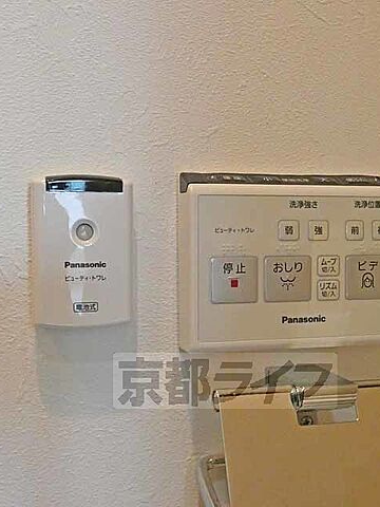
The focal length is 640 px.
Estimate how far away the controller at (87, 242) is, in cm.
42.8
